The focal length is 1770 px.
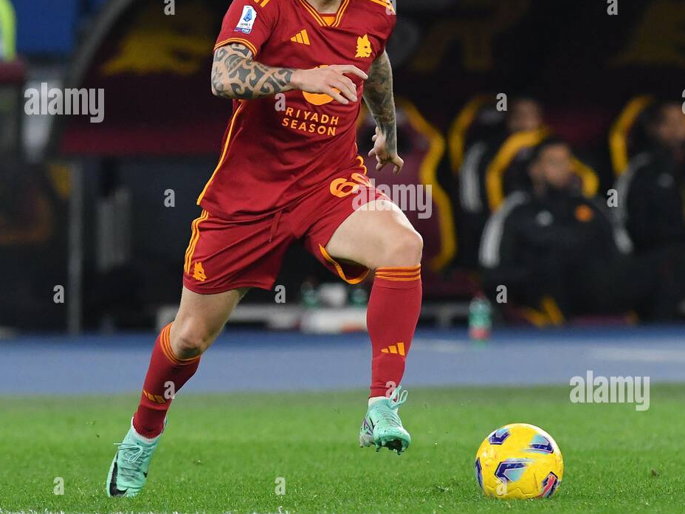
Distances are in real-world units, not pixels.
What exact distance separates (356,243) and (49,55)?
12853 mm

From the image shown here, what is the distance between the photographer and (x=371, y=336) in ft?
22.3

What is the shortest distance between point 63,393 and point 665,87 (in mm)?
8573

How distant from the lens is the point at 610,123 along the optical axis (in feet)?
60.5

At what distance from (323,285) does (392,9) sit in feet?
33.3

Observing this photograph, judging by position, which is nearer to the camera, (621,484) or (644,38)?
(621,484)

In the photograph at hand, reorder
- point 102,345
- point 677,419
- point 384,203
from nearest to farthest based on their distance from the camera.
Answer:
point 384,203 < point 677,419 < point 102,345

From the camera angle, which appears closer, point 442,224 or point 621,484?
point 621,484

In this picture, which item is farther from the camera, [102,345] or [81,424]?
[102,345]

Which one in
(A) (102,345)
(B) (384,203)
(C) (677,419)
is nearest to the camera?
(B) (384,203)

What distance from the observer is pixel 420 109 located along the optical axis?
709 inches

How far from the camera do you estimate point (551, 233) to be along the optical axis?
16.6 m

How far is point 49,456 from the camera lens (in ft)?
28.7

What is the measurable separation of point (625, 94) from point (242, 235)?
12.0 m

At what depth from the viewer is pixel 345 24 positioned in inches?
278

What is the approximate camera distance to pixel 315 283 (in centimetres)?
1764

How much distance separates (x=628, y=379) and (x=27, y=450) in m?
4.69

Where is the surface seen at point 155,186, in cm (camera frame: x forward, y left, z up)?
(1764, 186, 70)

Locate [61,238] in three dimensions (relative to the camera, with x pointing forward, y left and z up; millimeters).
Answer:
(16218, 2563, 172)

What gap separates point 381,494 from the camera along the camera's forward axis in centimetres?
696

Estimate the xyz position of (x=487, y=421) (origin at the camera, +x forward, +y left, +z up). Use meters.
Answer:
(10.13, -0.83, -0.94)

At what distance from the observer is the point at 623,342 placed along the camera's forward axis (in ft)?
50.4

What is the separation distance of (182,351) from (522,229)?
9751 millimetres
